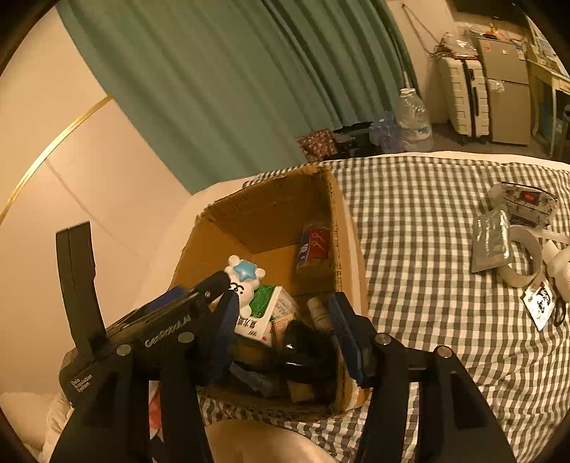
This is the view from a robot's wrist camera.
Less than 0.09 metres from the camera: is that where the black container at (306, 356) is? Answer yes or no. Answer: no
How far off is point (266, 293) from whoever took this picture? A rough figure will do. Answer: 0.27 metres
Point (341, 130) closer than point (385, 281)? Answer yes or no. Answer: no
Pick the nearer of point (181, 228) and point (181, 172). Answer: point (181, 228)
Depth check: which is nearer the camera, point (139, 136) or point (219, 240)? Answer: point (219, 240)
